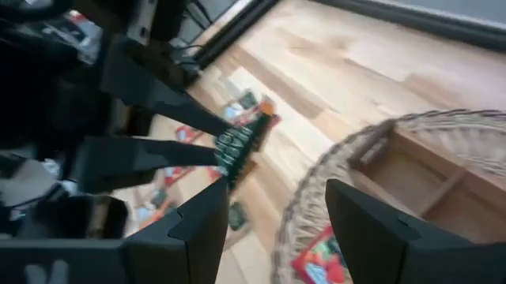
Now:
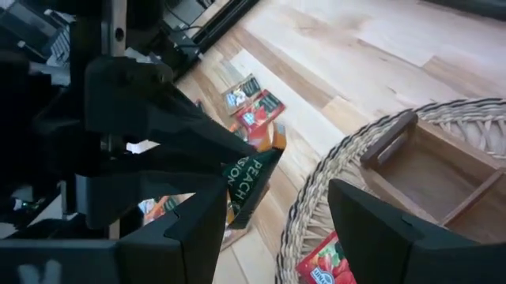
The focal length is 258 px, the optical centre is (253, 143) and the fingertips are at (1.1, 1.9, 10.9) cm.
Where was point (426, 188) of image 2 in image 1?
[405, 186]
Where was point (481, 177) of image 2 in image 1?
[448, 174]
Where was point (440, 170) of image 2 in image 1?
[417, 171]
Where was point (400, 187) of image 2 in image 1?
[383, 185]
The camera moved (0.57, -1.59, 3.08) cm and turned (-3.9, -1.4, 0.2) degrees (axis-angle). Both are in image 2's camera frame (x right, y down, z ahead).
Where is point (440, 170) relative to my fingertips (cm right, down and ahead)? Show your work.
In image 1: (417, 171)
Lens distortion: small
With the camera's turn undone = (417, 171) rotated by (3.9, 1.4, -0.2) degrees = (425, 153)
Parallax in y = 153 − 170 = -17 px
Pixels from centre = 153 − 143 = 10 px
Depth = (focal length × move down − pixels from centre × move ahead) / parallax = (258 × (-1.59) − 10 × 3.08) / (-17) = (-410.22 − 30.8) / (-17) = -441.02 / (-17) = 25.9 cm
Right of the camera ≈ 19.0 cm
Down from the camera ≈ 2.8 cm
Offset = (right, down, depth) − fingertips = (19.0, 2.8, 25.9) − (1.1, 1.9, 10.9) = (17.9, 0.9, 15.0) cm
Is that point where the fingertips would close? no
